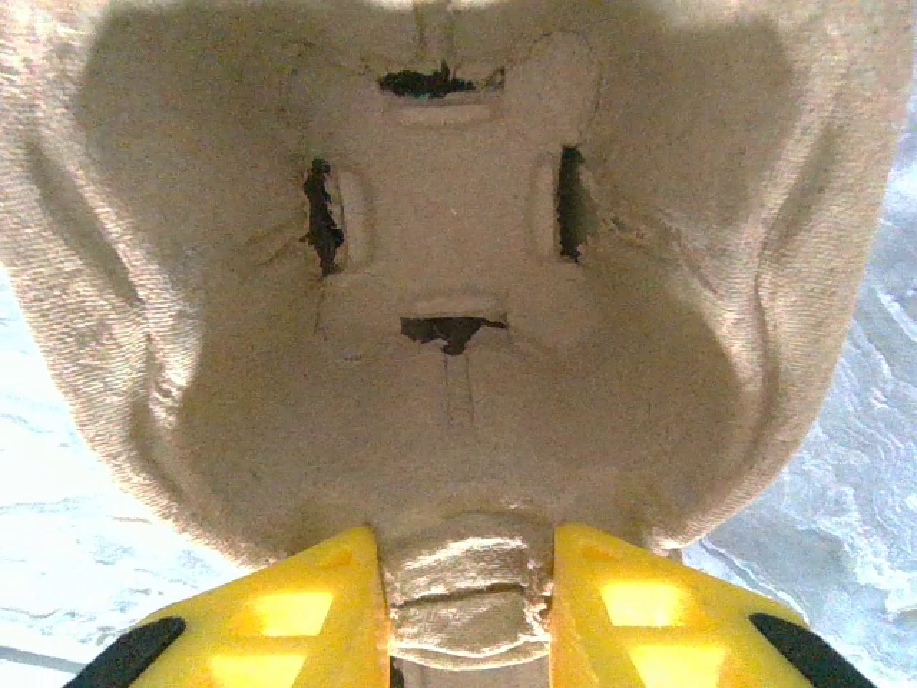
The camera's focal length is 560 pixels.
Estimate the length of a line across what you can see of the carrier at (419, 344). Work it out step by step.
Real span ≈ 10.2 cm
Edges: (39, 344), (840, 344)
Span in pixels = 840 - 39 = 801 px
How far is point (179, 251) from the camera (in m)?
0.07
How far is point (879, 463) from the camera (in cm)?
18.6
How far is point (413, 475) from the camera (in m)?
0.09
